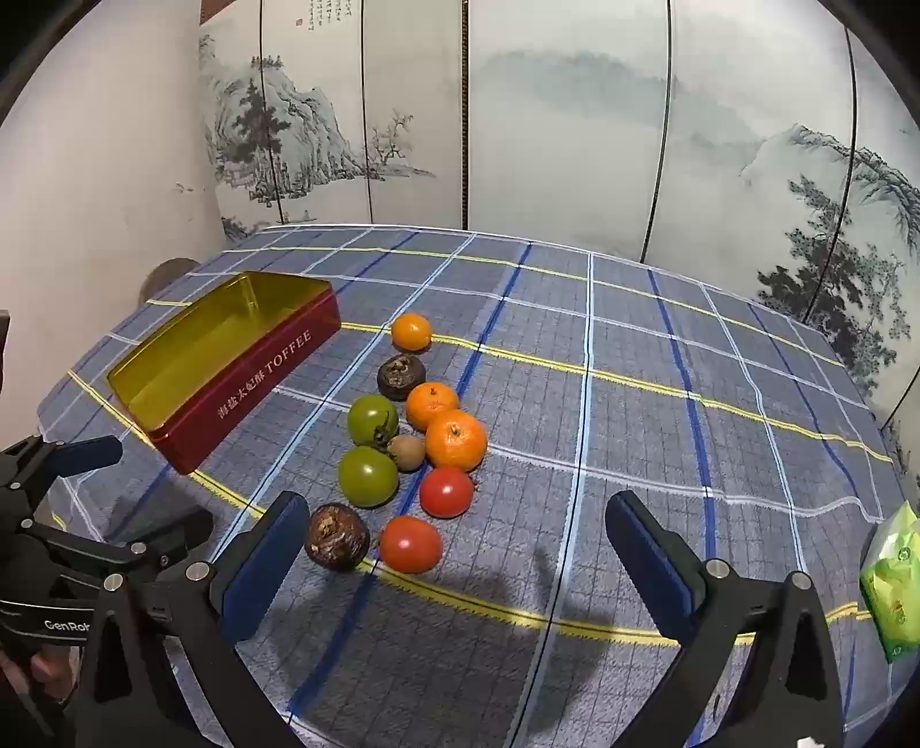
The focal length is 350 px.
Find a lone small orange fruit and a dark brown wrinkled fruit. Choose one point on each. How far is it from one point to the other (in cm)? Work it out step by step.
Lone small orange fruit: at (410, 332), depth ≈ 31.1 cm
Dark brown wrinkled fruit: at (336, 535), depth ≈ 17.3 cm
Offset across the image ≈ 13.3 cm
Depth offset = 31.1 − 17.3 = 13.8 cm
Straight-line distance = √(offset across the image² + depth offset²) = √(13.3² + 13.8²) = 19.2 cm
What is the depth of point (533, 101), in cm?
62.2
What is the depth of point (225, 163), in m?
1.163
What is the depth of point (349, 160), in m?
1.061
